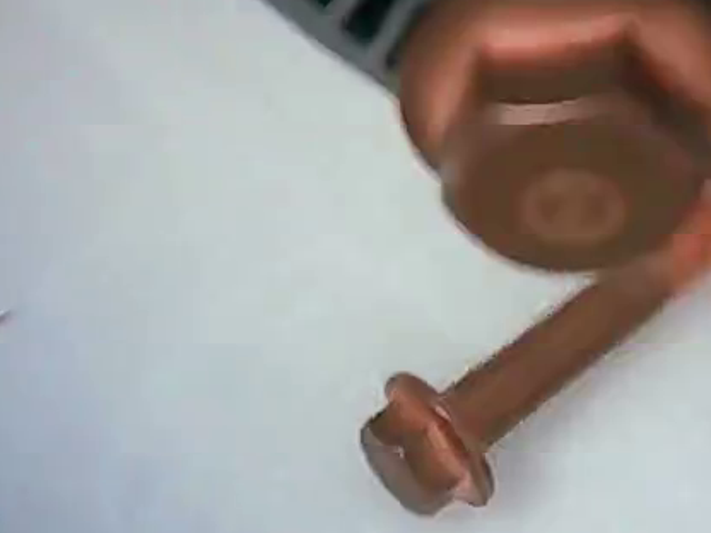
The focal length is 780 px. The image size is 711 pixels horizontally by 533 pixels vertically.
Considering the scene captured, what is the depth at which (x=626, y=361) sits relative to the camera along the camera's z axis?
234 mm

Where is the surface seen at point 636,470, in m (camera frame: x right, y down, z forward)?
(0.088, 0.064, 0.243)

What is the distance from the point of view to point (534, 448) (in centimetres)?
24.5

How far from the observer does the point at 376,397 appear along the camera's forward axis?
0.25 m

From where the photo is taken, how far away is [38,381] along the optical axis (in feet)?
0.84

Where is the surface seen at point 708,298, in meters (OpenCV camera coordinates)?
(0.102, 0.009, 0.226)

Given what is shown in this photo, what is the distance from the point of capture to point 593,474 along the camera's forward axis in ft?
0.80

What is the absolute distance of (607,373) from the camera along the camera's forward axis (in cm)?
23.6

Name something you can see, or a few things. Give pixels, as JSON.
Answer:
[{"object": "bolt", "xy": [571, 118]}]

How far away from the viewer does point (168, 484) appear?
0.860ft

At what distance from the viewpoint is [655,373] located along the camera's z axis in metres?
0.23
